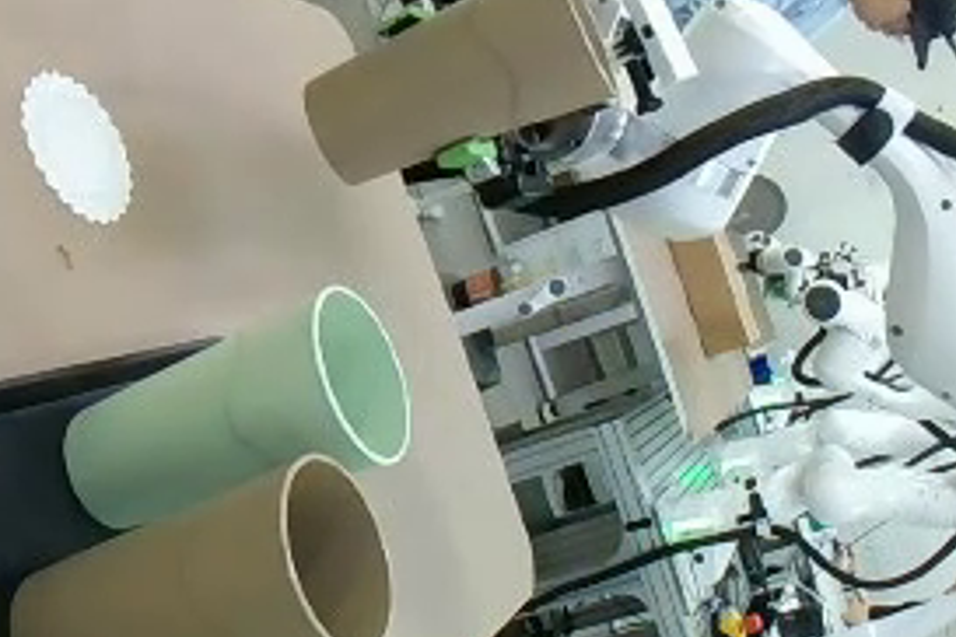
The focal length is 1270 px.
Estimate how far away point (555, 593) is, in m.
2.709
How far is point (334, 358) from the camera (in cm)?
62.6
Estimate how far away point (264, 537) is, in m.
0.488
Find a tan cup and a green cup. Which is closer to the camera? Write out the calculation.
Tan cup: at (264, 582), depth ≈ 48.7 cm
Green cup: at (302, 386), depth ≈ 55.6 cm
Depths: 48.7 < 55.6
Closer to the camera: tan cup
